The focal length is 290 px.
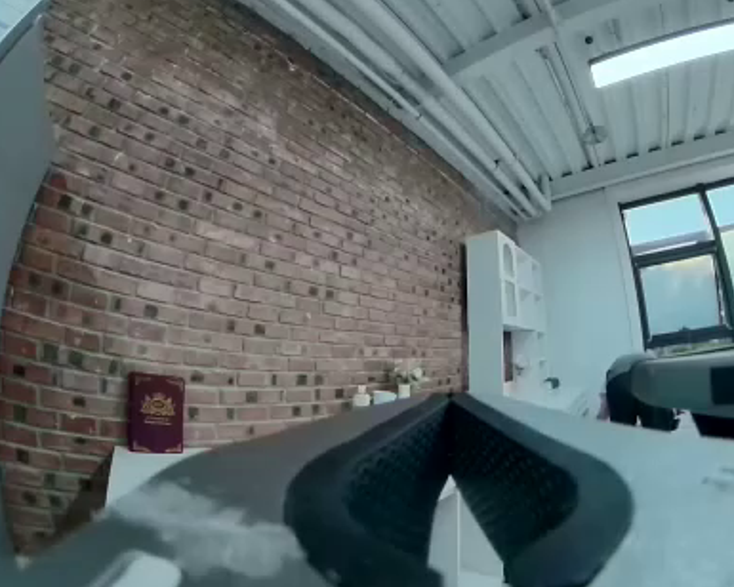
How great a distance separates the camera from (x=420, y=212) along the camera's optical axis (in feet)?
5.557

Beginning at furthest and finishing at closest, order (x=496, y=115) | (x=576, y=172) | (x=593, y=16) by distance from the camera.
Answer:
(x=576, y=172) → (x=496, y=115) → (x=593, y=16)

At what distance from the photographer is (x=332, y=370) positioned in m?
1.218

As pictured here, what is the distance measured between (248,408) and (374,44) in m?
1.656

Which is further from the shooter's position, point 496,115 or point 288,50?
point 496,115

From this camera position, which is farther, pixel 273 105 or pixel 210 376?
pixel 273 105

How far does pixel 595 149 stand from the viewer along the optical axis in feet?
6.070

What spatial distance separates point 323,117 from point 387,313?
1025mm

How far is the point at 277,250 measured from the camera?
43.75 inches

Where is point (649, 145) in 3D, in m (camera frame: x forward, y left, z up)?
(1.576, -2.516, 1.305)

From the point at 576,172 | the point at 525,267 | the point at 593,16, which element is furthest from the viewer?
the point at 576,172

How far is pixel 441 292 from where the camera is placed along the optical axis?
1.752 meters

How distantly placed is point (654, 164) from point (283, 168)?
120.95 inches

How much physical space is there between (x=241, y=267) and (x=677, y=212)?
11.377 feet

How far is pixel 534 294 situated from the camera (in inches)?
81.94

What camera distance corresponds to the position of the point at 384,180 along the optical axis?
1517 mm

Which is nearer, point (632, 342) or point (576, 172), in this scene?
point (632, 342)

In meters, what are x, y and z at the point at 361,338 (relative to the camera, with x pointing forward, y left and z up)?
(1.329, 0.028, -0.203)

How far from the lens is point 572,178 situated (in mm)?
2262

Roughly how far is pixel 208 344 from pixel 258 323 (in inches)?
7.17

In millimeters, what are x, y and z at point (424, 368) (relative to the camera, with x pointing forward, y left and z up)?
(1575, -304, -423)

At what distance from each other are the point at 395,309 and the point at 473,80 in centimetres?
155.7

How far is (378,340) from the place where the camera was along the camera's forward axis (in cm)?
139.2
